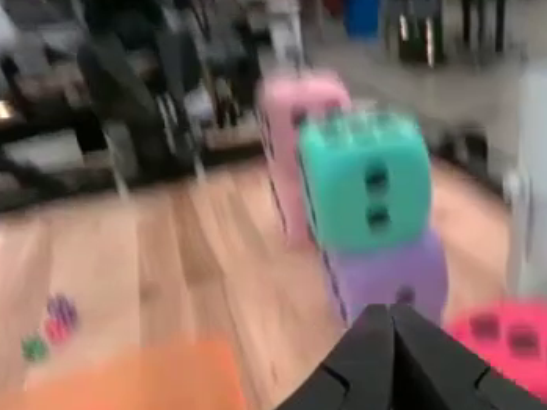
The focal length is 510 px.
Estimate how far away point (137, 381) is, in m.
0.383
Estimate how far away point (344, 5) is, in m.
5.652
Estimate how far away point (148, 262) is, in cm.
53.8
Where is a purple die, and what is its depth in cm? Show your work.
Position in the image: (397, 274)
Opposite edges: (332, 296), (447, 274)
Size in pixels = √((447 − 332)² + (296 − 274)²) = 117 px
Physical size ≈ 9.0 cm
Distance = focal length × physical size / size in pixels = 510 × 9.0 / 117 = 39.2 cm
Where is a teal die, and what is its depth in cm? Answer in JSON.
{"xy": [362, 149], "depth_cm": 32.5}
